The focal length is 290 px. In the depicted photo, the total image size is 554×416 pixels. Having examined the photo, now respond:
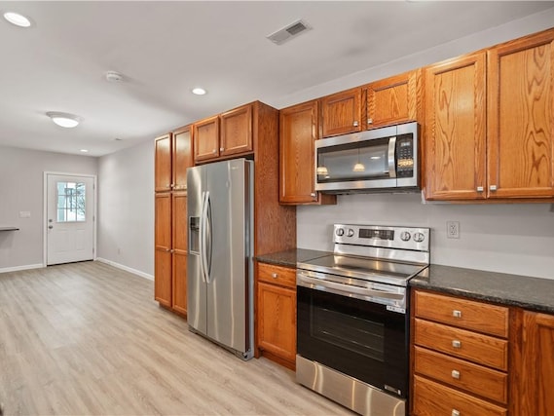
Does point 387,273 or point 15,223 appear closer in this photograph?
point 387,273

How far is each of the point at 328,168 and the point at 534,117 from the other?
1322mm

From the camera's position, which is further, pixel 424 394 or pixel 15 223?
pixel 15 223

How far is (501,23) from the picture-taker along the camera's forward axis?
2151 mm

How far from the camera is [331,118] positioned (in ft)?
8.55

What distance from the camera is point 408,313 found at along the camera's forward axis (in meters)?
1.88

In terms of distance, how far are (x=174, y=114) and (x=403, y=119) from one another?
3.03 metres

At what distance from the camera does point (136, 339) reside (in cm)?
302

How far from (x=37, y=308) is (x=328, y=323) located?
13.1 feet

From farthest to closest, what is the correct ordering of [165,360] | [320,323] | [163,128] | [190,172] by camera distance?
[163,128] > [190,172] > [165,360] > [320,323]

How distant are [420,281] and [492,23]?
6.18 feet

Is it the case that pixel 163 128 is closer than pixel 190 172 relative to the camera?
No

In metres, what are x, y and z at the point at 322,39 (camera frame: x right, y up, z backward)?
(0.35, 1.30, -2.28)

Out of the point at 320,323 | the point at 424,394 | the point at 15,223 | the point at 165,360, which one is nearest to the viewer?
the point at 424,394

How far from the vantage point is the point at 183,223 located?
11.5ft

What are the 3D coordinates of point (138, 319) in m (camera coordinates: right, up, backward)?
(-1.71, -1.37, -3.55)

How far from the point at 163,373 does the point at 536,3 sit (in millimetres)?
3797

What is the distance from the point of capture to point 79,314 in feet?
11.9

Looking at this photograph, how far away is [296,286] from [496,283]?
4.32 feet

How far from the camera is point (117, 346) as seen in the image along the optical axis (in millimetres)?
2859

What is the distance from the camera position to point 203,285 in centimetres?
305

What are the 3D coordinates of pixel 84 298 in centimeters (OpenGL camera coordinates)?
(-287, -134, -424)

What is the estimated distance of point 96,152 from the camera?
6572 mm
